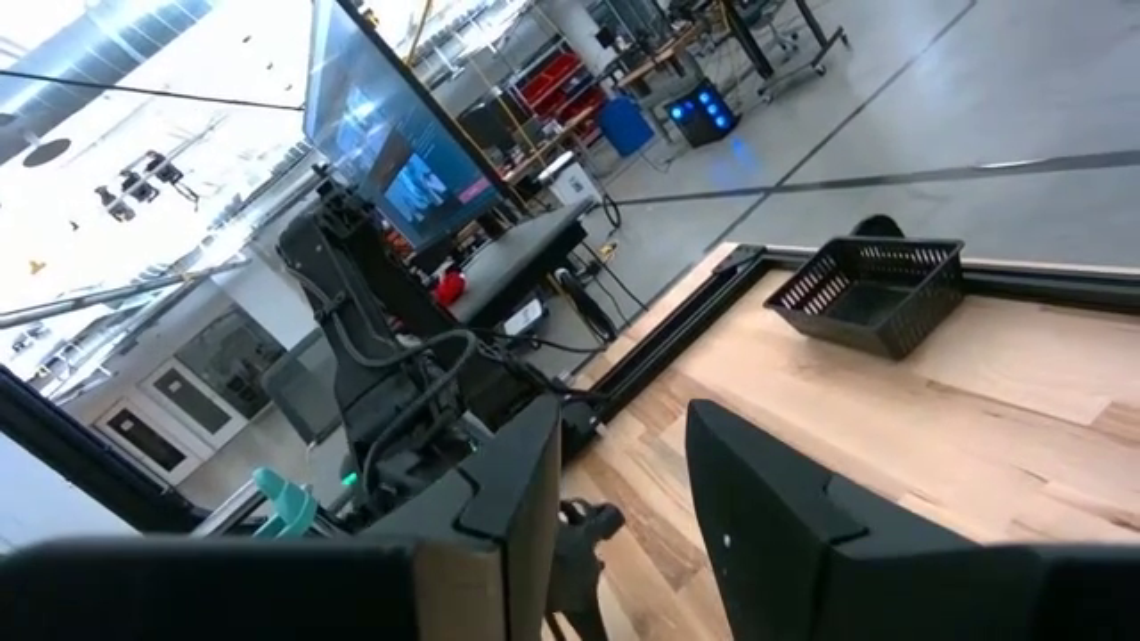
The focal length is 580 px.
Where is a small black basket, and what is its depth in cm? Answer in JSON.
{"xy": [873, 292], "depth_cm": 58.6}
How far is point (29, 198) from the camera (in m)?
3.687
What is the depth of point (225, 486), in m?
4.823
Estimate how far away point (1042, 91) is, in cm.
242.0
